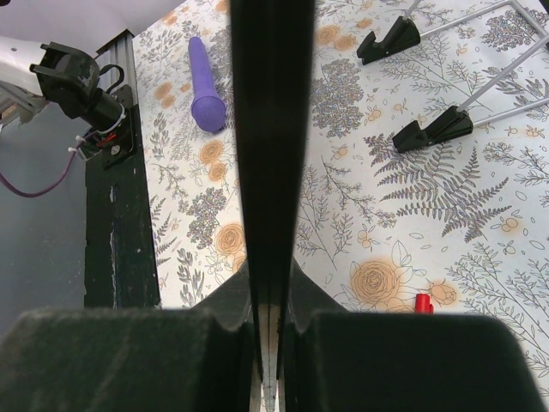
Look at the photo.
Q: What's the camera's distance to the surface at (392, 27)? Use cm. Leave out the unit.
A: 39.9
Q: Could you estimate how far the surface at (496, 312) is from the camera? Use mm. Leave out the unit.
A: 258
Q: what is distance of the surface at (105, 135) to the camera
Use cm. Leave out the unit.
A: 59.2
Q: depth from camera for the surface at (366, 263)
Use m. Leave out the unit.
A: 0.317
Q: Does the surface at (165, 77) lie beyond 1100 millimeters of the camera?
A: No.
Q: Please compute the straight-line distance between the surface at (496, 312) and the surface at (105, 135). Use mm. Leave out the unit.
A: 614
